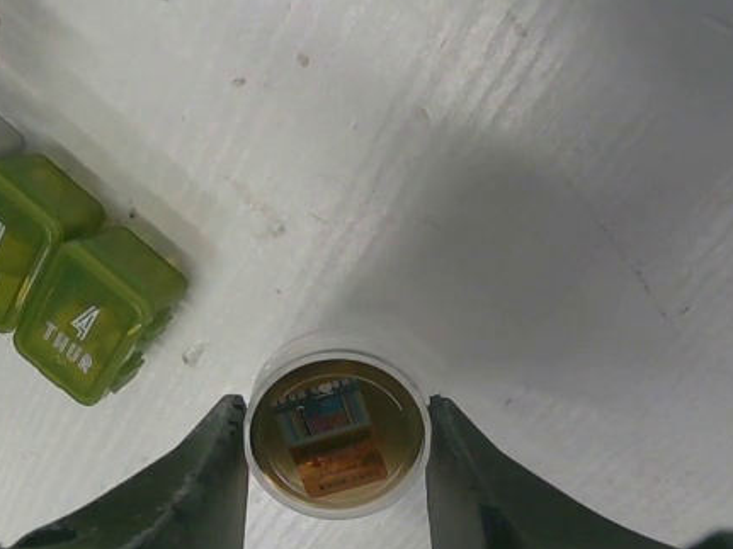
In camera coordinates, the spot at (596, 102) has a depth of 13 cm.
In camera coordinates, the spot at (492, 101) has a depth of 14 cm.
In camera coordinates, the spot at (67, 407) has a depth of 21 cm.
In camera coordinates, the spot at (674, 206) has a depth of 14 cm.
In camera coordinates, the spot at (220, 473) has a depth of 9 cm.
